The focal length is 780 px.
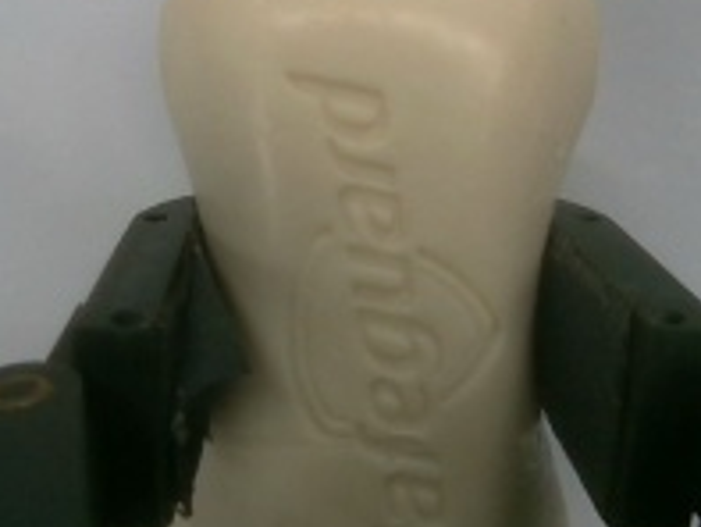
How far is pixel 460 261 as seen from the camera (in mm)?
84

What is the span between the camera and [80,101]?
13.6cm

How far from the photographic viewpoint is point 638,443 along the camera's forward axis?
76 millimetres

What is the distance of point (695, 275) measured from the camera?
14.3 centimetres

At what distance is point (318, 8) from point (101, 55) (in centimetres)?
6.9

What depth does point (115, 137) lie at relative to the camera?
137 millimetres

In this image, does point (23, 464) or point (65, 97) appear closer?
point (23, 464)

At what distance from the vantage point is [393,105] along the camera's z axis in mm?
80

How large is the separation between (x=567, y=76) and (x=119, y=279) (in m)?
0.054

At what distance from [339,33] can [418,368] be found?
0.036 meters

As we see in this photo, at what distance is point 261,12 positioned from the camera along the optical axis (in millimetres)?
81

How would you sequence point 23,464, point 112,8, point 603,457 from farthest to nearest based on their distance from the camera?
point 112,8, point 603,457, point 23,464

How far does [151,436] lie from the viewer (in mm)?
72

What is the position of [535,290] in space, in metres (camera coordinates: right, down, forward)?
(0.021, 0.003, 0.092)

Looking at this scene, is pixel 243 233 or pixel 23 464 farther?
pixel 243 233

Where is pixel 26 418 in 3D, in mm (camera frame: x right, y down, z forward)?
(-27, 13, 63)

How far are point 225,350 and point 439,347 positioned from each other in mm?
23

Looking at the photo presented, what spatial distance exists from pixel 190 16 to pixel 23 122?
2.60 inches

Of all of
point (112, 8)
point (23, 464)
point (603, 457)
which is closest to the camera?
point (23, 464)

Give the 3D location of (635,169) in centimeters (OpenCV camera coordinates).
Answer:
(5.0, -1.7, 14.0)

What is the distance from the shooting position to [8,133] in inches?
5.35
